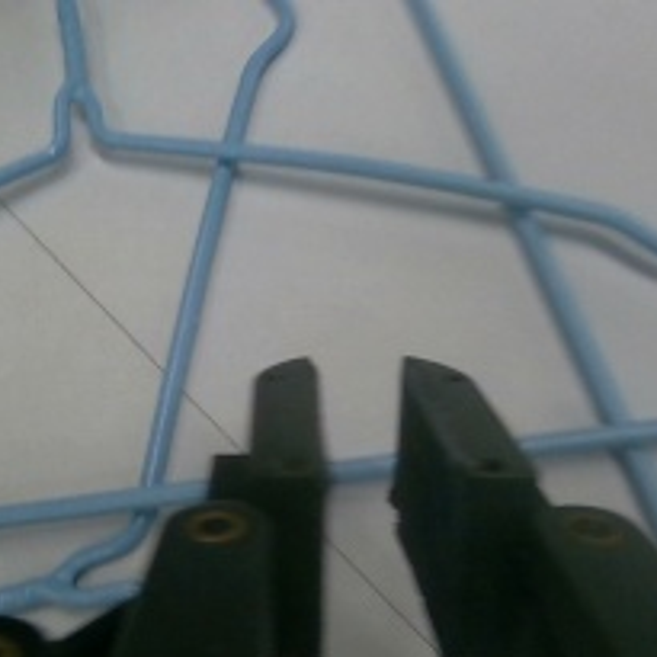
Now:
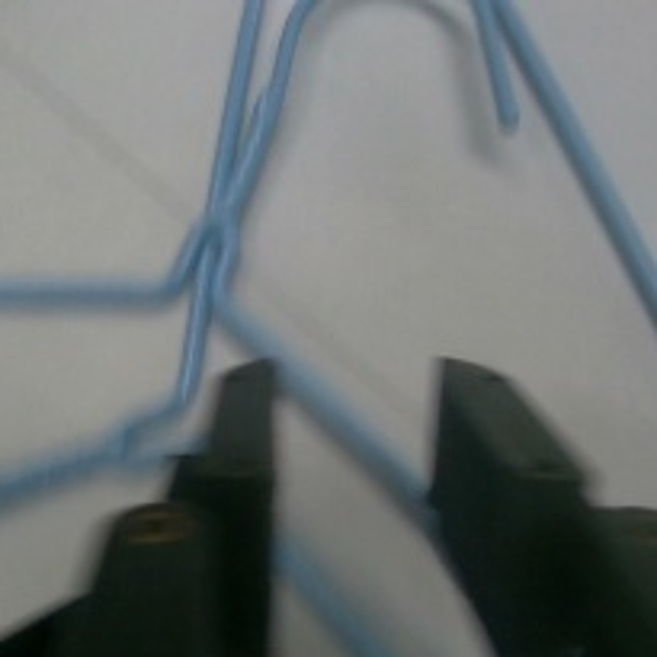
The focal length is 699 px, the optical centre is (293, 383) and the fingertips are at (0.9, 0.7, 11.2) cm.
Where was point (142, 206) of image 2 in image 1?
[101, 324]
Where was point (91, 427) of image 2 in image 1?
[39, 572]
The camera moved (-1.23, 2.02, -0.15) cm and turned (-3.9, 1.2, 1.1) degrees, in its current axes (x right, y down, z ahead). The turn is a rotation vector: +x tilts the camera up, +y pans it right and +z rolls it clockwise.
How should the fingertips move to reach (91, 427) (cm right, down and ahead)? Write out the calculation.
Match in image 1: (39, 572)
Lens distortion: small
With the camera's turn undone = (39, 572) rotated by (3.9, -1.2, -1.1) degrees = (30, 528)
Parallax in y = 528 - 427 = 101 px
Pixels from centre = 528 - 383 = 145 px
Depth = (focal length * move down - pixels from centre * move ahead) / parallax = (699 * 2.02 - 145 * (-0.15)) / 101 = (1411.98 - (-21.75)) / 101 = 1433.73 / 101 = 14.2 cm
Right of the camera = (x - centre x) * depth / focal length = (91 - 293) * 14.2 / 699 = -4.1 cm
Down from the camera = (y - centre y) * depth / focal length = (427 - 383) * 14.2 / 699 = 0.9 cm
From the fingertips = (right, down, depth) - fingertips = (-4.1, 0.9, 14.2) - (0.9, 0.7, 11.2) = (-5.0, 0.2, 3.0) cm
Between the fingers? no
